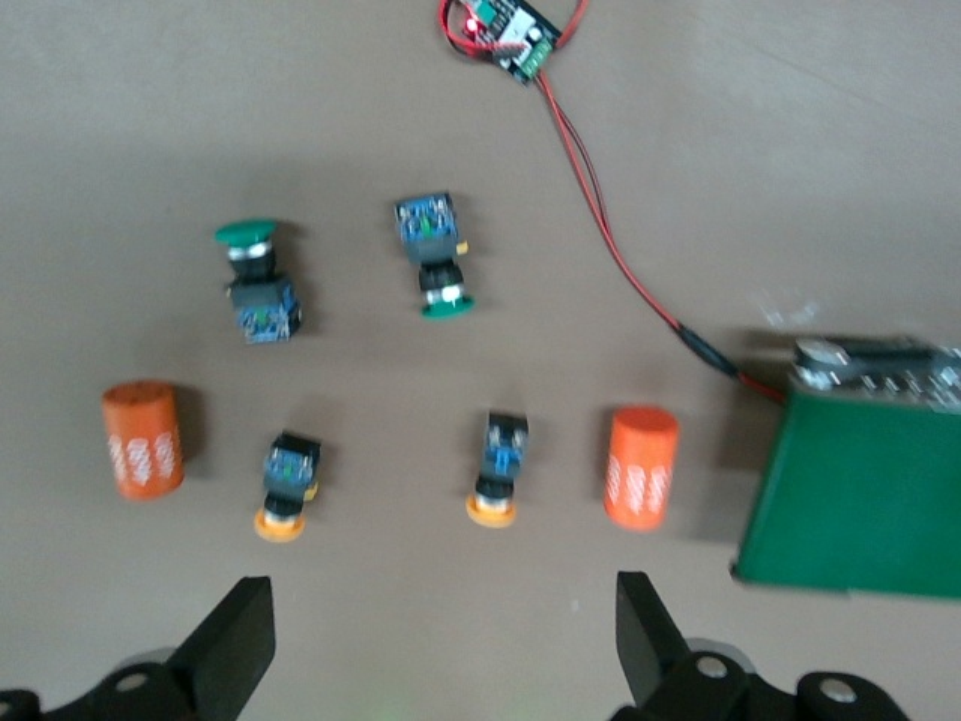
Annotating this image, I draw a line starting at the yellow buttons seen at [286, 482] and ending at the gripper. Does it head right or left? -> right
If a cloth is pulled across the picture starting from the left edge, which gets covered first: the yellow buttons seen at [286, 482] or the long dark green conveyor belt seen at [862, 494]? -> the yellow buttons
